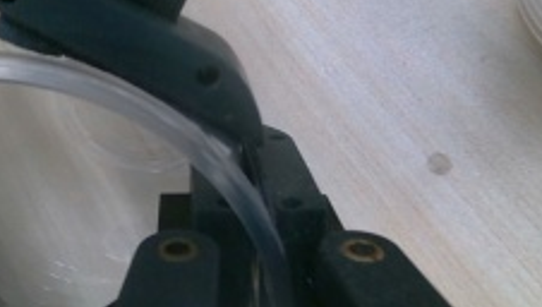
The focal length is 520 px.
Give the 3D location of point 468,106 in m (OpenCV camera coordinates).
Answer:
(0.055, -0.014, 0.158)

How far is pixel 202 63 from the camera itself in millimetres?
70

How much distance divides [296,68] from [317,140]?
2.5 cm

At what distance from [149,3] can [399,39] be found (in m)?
0.110

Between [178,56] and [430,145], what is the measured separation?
0.108 metres

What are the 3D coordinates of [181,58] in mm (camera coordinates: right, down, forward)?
(-12, -13, 69)

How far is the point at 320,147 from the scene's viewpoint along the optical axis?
0.167 meters

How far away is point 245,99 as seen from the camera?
65mm

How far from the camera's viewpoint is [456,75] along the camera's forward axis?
0.161 metres

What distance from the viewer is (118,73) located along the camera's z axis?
2.71 inches

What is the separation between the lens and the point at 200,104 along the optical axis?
6.9 centimetres

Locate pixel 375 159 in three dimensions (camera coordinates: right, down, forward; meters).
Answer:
(0.030, 0.002, 0.162)

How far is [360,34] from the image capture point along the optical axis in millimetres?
170

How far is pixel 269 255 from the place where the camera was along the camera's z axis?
8.1cm

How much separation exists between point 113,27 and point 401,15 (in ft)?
0.399

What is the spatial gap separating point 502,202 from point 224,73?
10.9cm

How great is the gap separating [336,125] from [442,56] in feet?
0.120

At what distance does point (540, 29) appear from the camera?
0.151 meters
